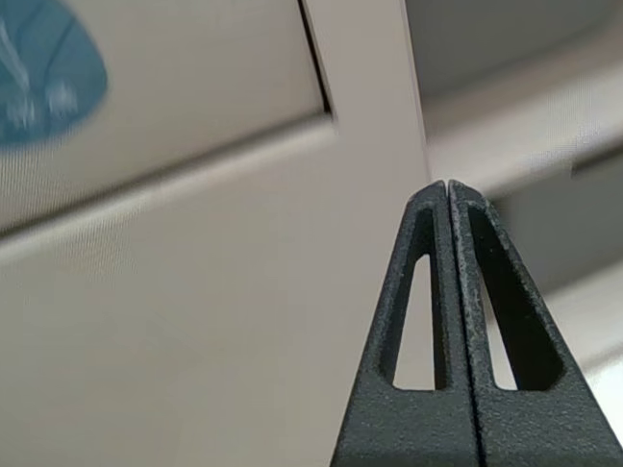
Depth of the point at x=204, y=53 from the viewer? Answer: About 14.0 inches.
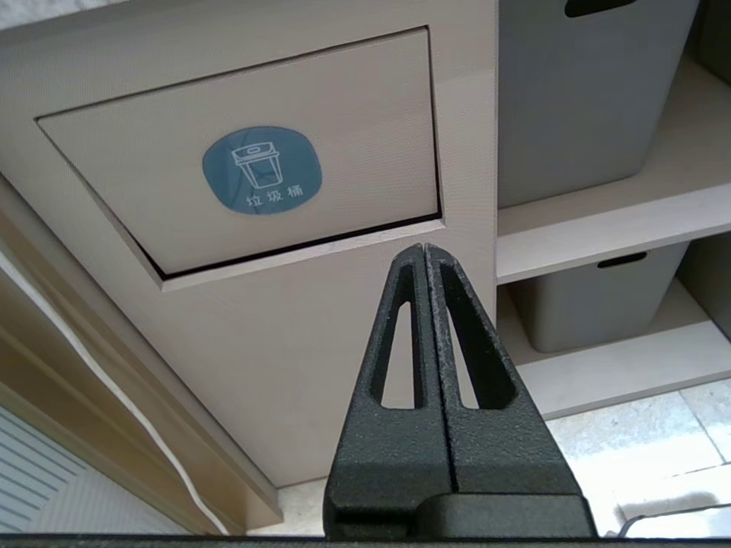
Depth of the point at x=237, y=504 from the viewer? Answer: About 33.1 inches.
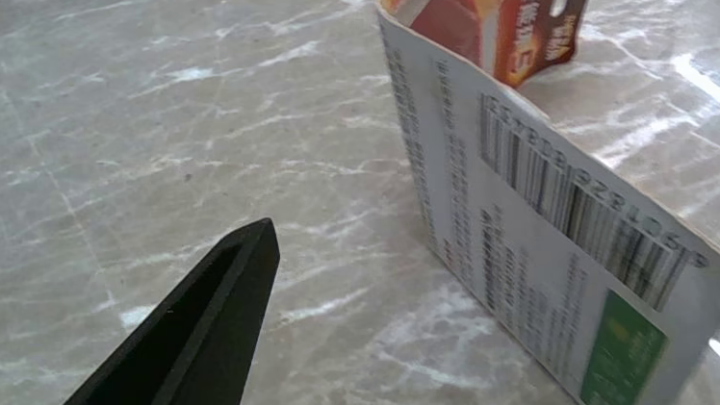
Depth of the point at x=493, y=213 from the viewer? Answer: About 4.9 inches.
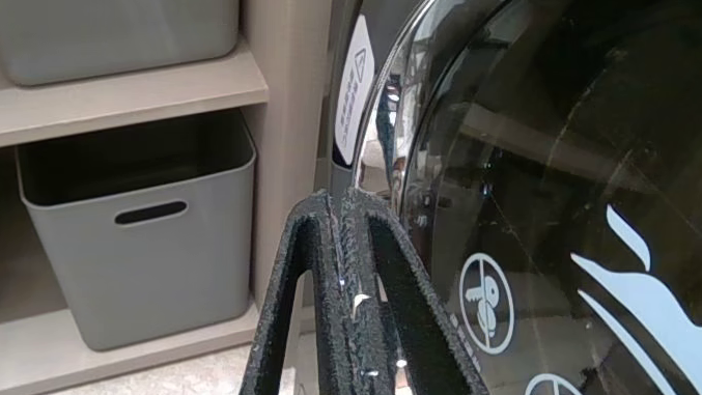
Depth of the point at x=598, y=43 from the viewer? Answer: About 11.0 inches.
